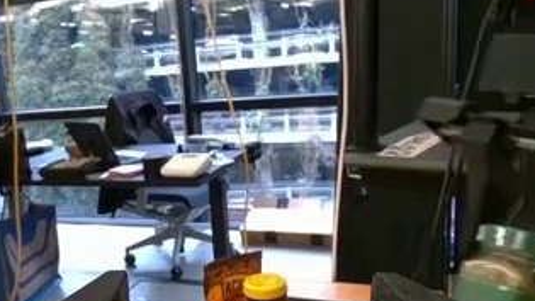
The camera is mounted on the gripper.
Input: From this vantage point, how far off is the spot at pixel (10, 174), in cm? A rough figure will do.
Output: About 221 cm from the camera.
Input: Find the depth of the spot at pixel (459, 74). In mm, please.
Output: I'd estimate 1350 mm.
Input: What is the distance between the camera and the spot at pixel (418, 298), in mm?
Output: It's roughly 93 mm from the lens.
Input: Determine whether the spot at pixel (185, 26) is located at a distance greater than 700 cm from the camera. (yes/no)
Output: no
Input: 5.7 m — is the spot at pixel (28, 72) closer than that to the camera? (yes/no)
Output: yes
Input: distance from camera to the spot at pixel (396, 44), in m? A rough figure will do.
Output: Its depth is about 1.34 m.
